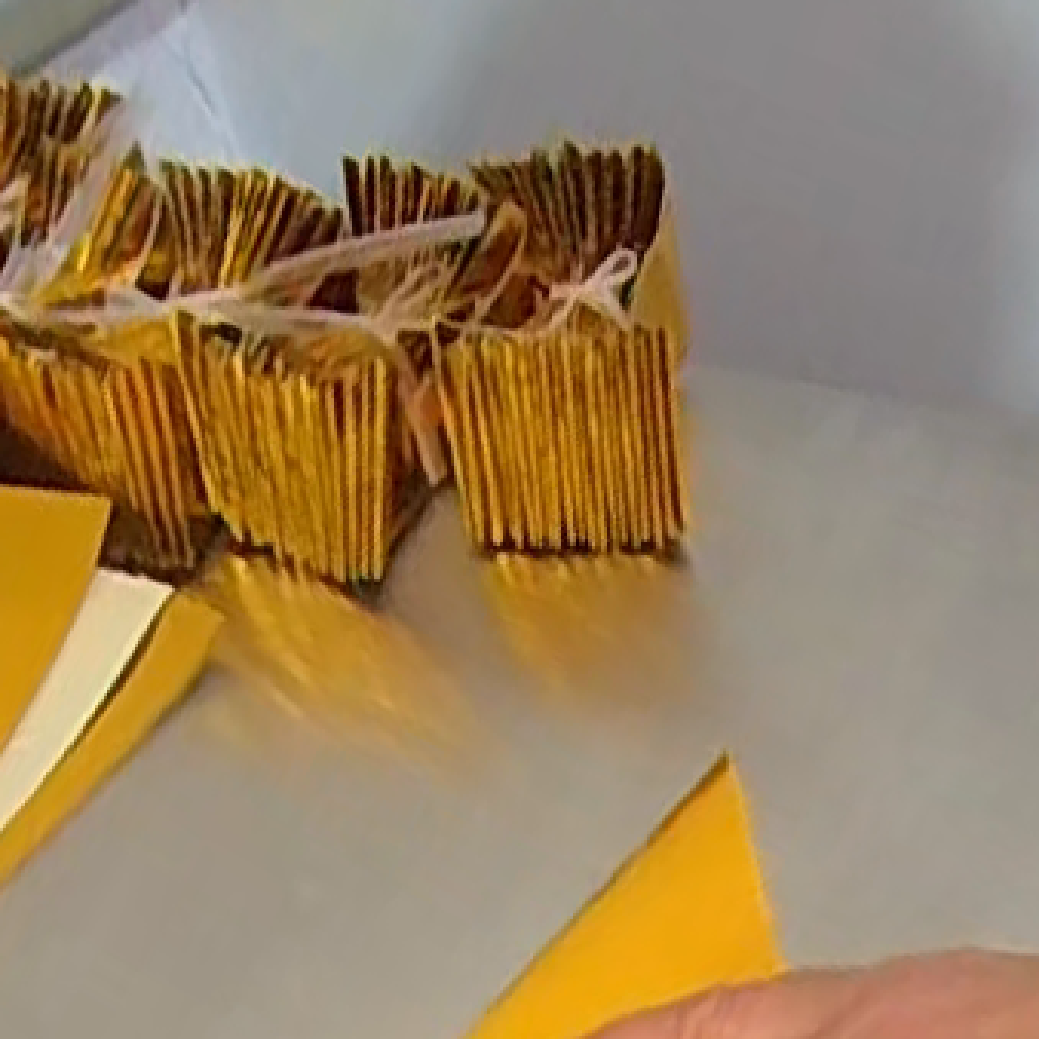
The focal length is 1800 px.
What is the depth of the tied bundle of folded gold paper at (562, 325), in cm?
54.4
